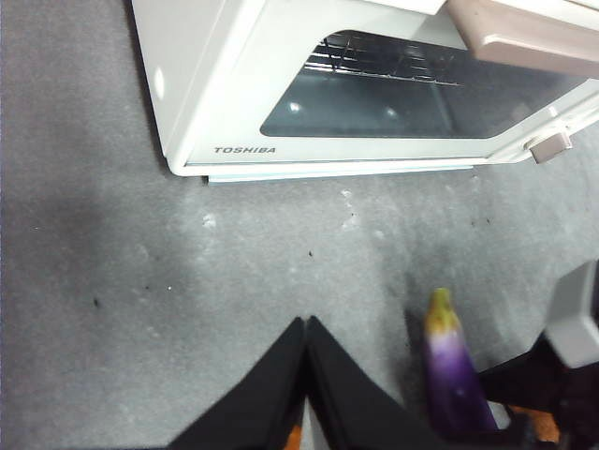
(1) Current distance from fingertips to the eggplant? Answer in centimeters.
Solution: 23
